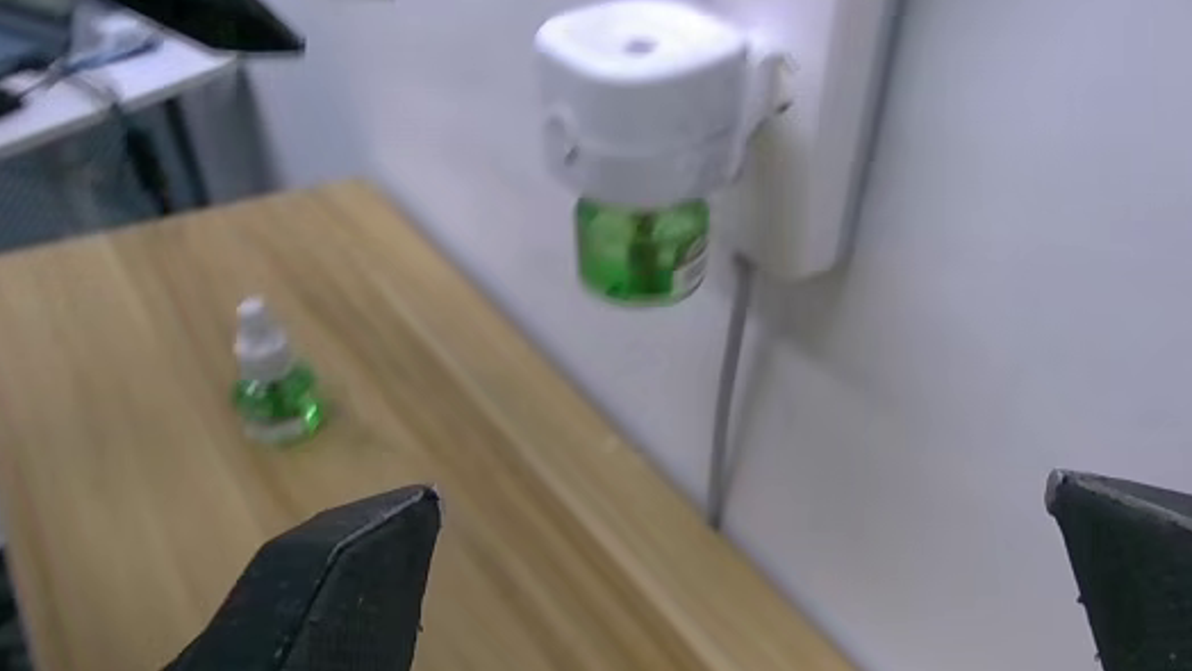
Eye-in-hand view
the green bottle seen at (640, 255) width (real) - 4.2 centimeters
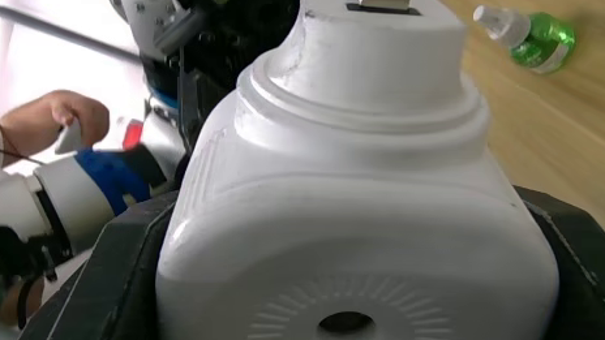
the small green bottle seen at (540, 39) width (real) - 3.7 centimeters
